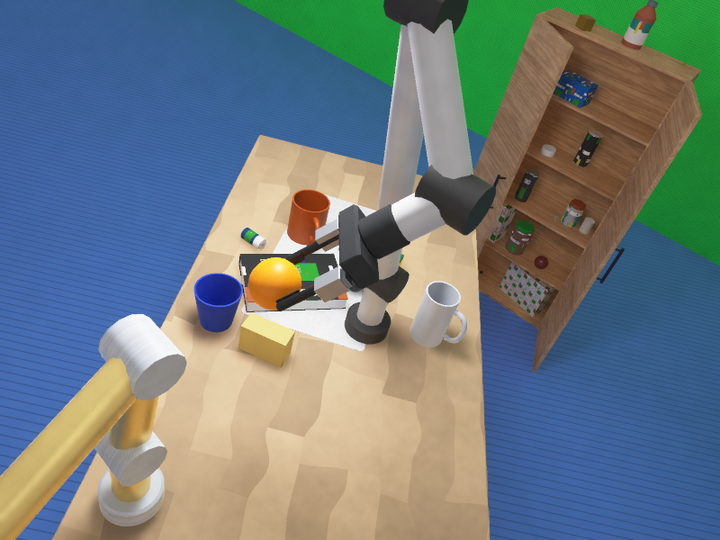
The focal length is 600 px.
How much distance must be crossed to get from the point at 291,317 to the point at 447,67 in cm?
60.8

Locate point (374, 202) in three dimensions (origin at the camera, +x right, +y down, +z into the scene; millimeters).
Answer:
(36, -165, 1466)

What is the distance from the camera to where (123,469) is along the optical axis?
698 mm

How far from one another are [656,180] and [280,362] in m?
1.330

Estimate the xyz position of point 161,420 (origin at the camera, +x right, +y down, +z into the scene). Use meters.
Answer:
(-0.302, 0.229, 0.919)

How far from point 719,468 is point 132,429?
7.474ft

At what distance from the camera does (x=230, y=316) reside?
1.048 m

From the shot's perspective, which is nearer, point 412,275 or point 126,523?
point 126,523

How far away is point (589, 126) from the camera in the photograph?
87.91 inches

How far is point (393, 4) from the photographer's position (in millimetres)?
659

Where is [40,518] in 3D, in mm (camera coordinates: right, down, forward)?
(-848, 662, 1608)

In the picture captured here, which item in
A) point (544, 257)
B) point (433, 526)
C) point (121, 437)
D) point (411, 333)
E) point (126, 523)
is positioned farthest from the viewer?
point (544, 257)

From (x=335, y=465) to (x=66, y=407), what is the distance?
0.444m

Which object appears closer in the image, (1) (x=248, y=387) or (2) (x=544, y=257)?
(1) (x=248, y=387)

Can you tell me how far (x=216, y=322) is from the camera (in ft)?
3.421

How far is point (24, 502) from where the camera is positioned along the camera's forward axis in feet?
1.805

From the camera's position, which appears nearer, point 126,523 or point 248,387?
point 126,523

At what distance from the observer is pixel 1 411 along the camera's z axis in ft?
5.914

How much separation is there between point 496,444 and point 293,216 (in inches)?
49.63

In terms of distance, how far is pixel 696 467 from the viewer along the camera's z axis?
86.97 inches

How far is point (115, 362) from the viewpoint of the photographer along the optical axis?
623 mm

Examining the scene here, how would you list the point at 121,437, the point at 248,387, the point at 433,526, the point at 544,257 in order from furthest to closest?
the point at 544,257, the point at 248,387, the point at 433,526, the point at 121,437

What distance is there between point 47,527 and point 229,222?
999 millimetres
